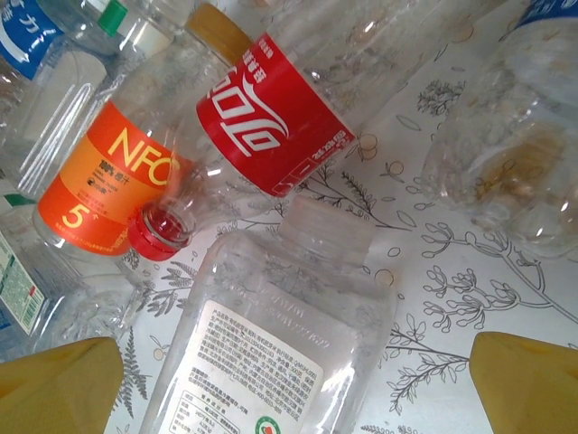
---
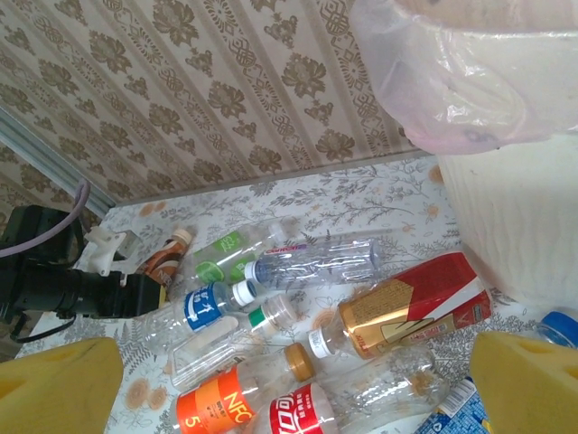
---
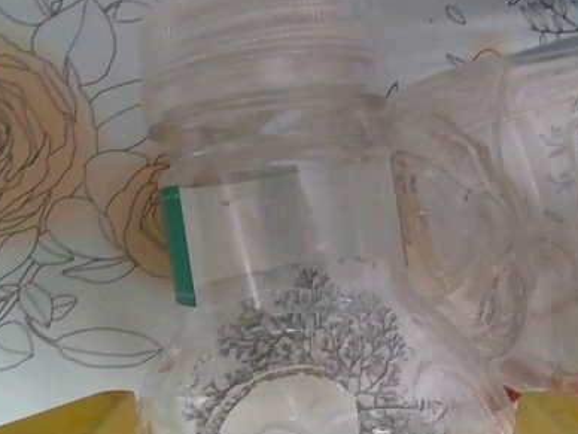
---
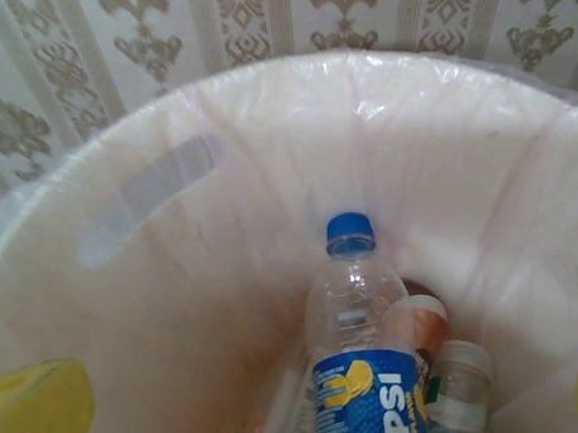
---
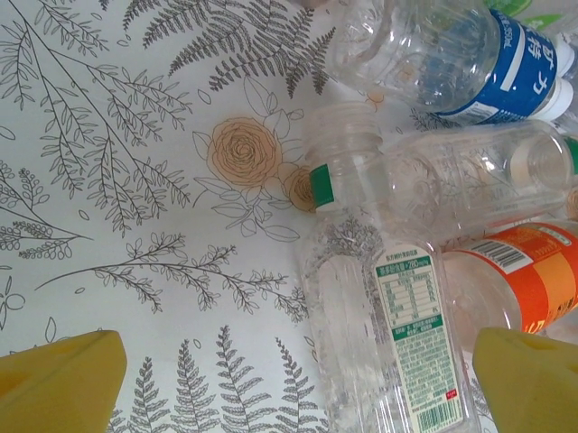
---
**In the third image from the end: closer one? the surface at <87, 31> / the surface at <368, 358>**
The surface at <368, 358>

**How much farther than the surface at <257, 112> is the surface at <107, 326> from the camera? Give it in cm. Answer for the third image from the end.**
Around 3.0 cm

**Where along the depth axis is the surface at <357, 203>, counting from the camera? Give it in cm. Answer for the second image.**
Around 53.1 cm

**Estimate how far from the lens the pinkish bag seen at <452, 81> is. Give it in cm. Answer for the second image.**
Around 18.6 cm

